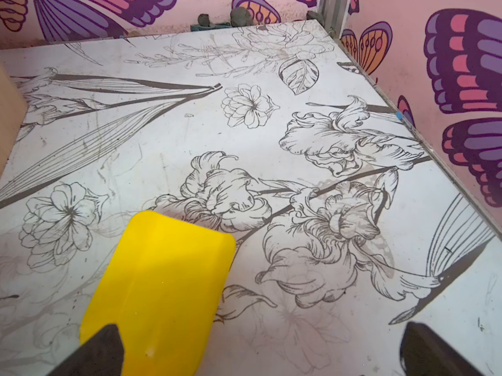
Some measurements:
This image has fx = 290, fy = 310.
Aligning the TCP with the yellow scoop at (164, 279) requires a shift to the left.
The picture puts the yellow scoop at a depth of 16.9 centimetres.
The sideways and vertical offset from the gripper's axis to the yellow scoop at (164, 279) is 5.9 centimetres to the left and 3.8 centimetres down.
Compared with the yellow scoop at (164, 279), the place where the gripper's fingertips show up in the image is lower.
